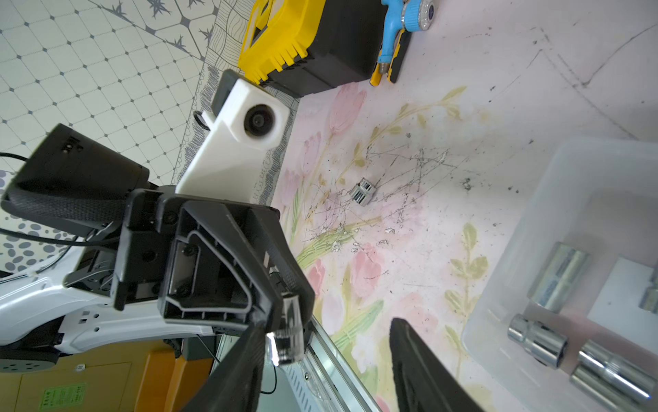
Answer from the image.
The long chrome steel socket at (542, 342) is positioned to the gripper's right.
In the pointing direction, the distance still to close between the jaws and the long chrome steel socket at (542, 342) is 0.04 m.
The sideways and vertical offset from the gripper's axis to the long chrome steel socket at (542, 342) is 0.15 m to the right and 0.07 m down.
